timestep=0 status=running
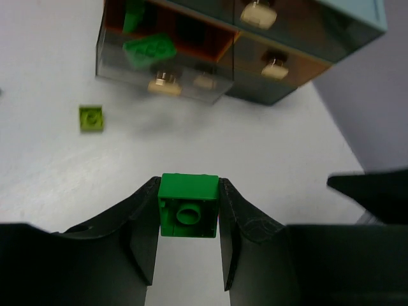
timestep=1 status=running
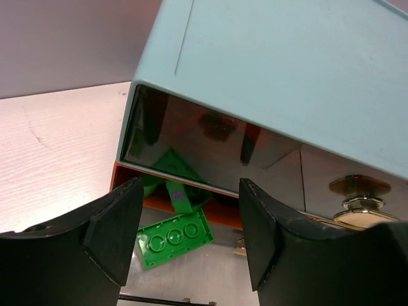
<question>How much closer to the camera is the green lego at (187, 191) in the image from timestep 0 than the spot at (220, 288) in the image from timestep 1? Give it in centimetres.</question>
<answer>17.0</answer>
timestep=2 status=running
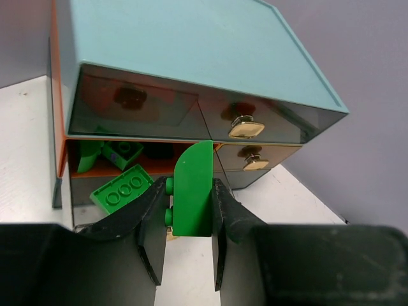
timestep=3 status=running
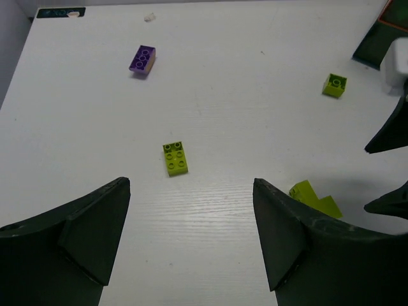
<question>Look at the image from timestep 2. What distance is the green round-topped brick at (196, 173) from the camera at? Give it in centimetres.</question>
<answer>12.4</answer>
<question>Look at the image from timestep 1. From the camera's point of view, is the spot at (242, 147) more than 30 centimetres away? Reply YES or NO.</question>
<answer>NO</answer>
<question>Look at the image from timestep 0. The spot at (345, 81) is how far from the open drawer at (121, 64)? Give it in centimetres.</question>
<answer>52.9</answer>
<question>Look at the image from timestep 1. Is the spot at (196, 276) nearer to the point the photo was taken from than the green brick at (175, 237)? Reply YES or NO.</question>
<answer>NO</answer>
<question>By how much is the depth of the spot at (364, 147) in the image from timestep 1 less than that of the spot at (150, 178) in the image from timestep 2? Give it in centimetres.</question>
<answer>14.7</answer>
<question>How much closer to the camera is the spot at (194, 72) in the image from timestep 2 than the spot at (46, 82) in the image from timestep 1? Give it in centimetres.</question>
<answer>12.5</answer>
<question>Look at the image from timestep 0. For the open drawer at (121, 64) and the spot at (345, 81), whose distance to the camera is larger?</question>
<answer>spot at (345, 81)</answer>
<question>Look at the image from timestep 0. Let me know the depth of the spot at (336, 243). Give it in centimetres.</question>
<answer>3.2</answer>
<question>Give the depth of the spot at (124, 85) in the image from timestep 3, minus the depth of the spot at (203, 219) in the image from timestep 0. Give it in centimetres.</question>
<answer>33.9</answer>
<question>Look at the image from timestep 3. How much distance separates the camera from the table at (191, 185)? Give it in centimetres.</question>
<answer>39.4</answer>
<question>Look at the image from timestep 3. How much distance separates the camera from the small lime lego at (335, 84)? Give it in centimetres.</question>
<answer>44.7</answer>
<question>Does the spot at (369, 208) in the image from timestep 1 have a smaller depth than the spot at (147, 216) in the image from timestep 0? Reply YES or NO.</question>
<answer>NO</answer>
